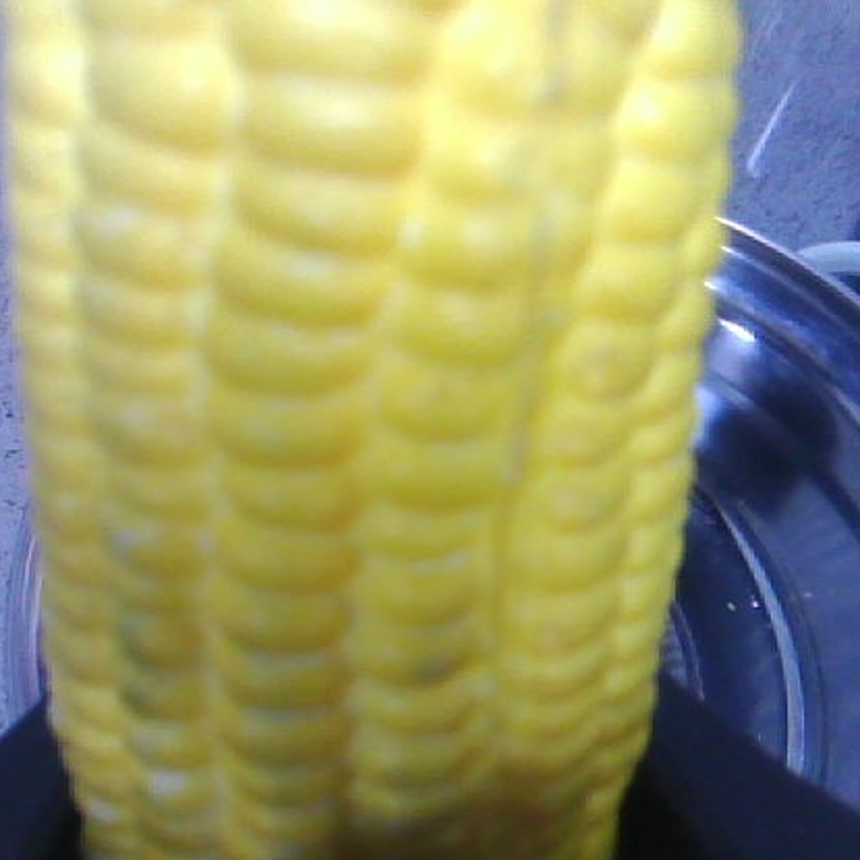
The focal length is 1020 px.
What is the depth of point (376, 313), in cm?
6.2
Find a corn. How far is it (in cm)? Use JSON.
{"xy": [365, 231], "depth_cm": 6.0}
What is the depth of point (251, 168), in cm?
5.9
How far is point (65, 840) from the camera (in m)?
0.08
